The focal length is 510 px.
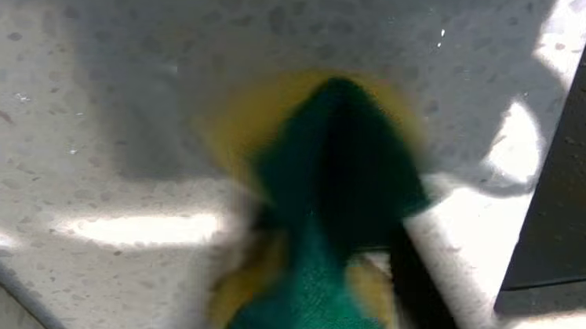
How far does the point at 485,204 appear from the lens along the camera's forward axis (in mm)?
140

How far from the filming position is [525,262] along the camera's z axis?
0.205m

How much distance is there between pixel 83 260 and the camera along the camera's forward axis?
5.72 inches

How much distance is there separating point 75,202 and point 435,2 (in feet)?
0.316

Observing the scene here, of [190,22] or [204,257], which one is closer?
[190,22]

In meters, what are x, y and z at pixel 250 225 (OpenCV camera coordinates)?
(-0.012, 0.017, 0.140)

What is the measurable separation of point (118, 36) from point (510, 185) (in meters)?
0.102

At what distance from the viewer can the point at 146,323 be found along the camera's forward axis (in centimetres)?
17.3

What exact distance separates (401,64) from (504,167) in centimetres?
4.4

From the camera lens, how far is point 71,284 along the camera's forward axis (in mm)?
153

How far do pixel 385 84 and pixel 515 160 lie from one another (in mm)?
44

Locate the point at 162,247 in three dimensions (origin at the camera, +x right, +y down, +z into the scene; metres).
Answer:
(-0.038, 0.024, 0.144)

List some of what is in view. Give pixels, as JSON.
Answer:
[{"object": "sponge", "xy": [340, 142]}]

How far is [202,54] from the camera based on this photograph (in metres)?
0.102

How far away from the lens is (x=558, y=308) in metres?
0.194

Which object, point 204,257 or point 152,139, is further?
point 204,257

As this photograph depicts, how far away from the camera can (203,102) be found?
110mm

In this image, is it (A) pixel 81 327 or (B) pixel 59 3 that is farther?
(A) pixel 81 327
